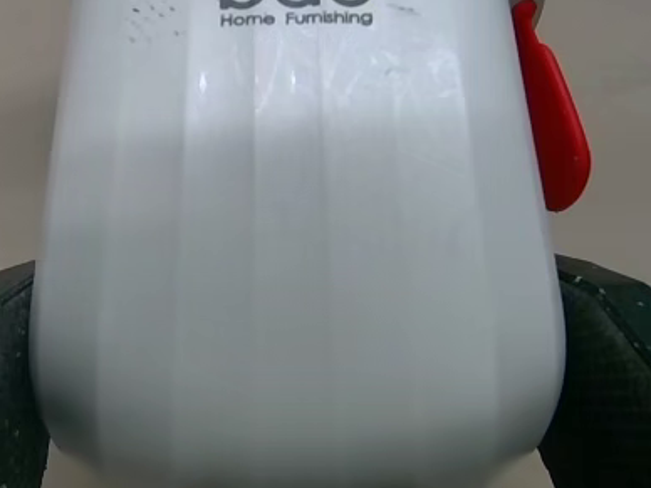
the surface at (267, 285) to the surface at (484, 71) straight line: 3.9 cm
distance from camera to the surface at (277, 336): 6.6 cm
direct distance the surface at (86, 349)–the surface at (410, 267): 3.5 cm
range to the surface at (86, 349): 6.6 cm
